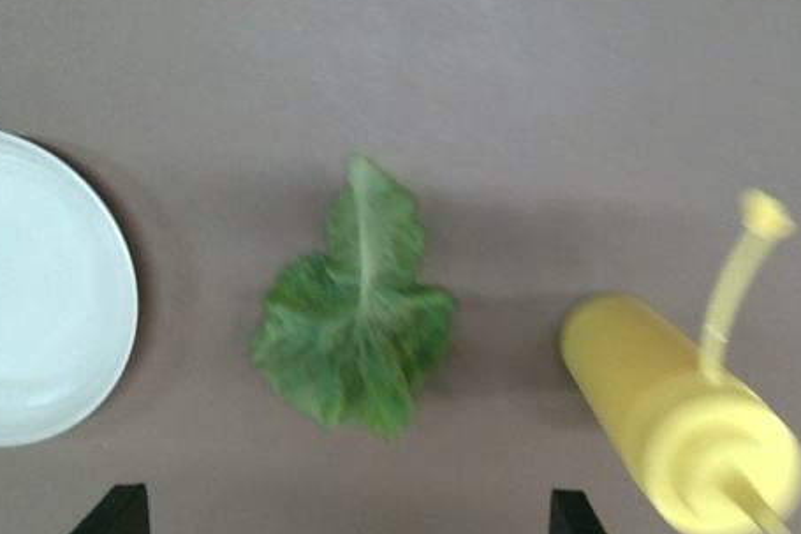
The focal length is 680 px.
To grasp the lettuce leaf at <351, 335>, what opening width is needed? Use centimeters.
11.0cm
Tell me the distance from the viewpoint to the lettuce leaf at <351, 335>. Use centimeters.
41.5cm
